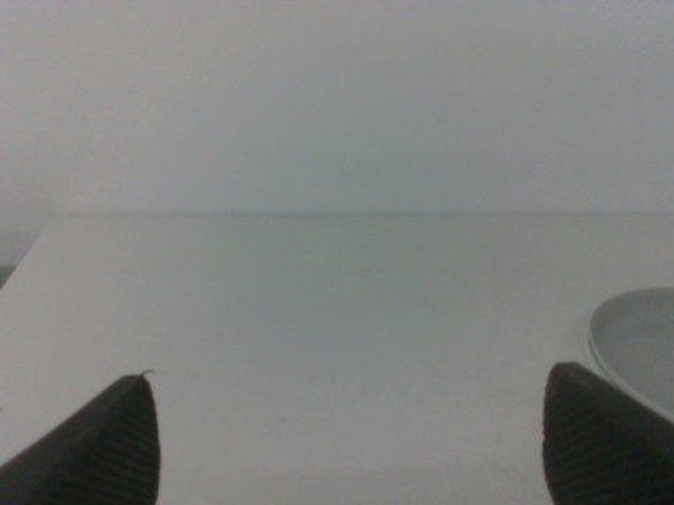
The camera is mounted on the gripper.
Calculate the distance from the spot at <475, 215> to the spot at <482, 199>. (Unit: mm) Digits only. Answer: 23
Can you tell how far the spot at <482, 199> is from the camera (mm)? Digits only. Answer: 664
Is the spot at <334, 474> less than 100 millimeters out from the lens? Reply YES or NO. Answer: NO
